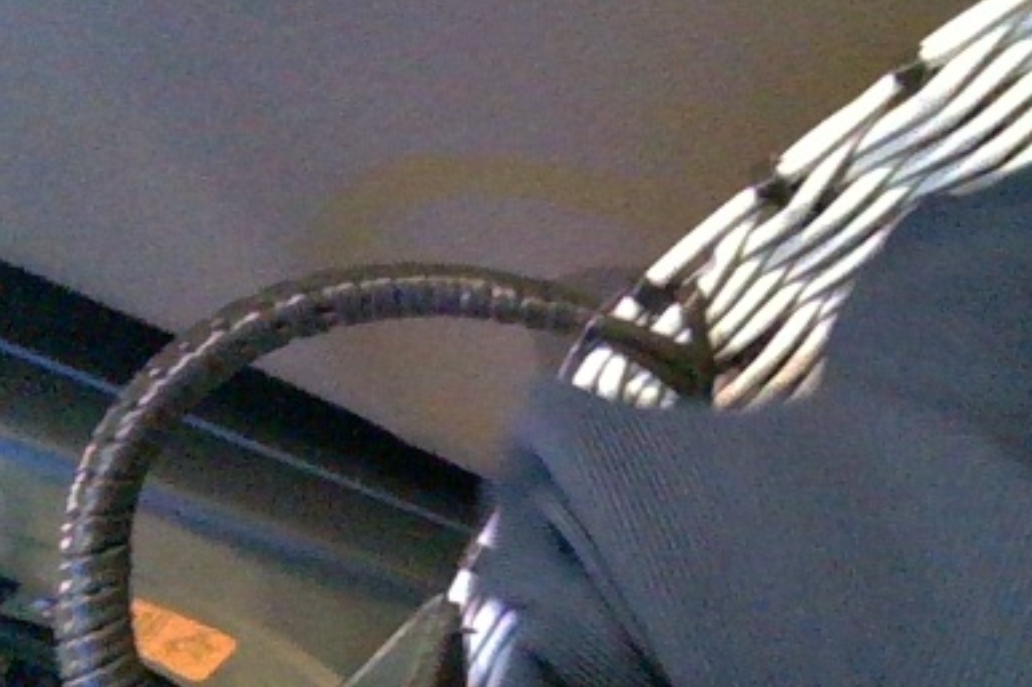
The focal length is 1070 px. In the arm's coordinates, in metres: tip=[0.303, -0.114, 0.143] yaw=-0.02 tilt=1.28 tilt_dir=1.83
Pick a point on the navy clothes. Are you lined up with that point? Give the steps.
Navy clothes: at (934, 608)
Where the gripper would land if lowered straight down: (752, 629)
Gap right in the picture ≈ 0.017 m
Gap up in the picture ≈ -0.002 m
Picture right, in the arm's axes = (cos(yaw), sin(yaw)) = (cos(-0.02), sin(-0.02)) = (1.000, -0.020)
Picture up, in the arm's axes = (-sin(yaw), cos(yaw)) = (0.020, 1.000)
Move = gap right · picture right + gap up · picture up = 0.017 · (1.000, -0.020) + (-0.002) · (0.020, 1.000) = (0.017, -0.002) m
Goal = tip + move = (0.303, -0.114) + (0.017, -0.002) = (0.320, -0.116) m
Distance to move = √(0.017² + (-0.002)²) = 0.017 m
Lined up (within 0.02 m)? 0.017 < 0.02, so yes
